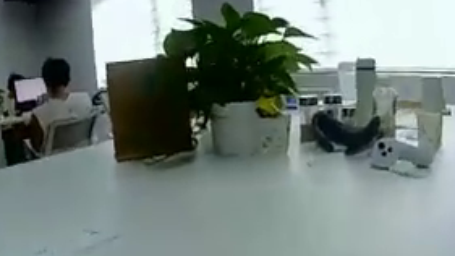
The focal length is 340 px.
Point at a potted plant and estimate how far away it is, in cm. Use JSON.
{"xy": [248, 59], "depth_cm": 77.2}
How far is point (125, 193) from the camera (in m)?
0.61
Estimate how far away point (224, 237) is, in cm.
41.8
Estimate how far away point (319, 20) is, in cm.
223.4
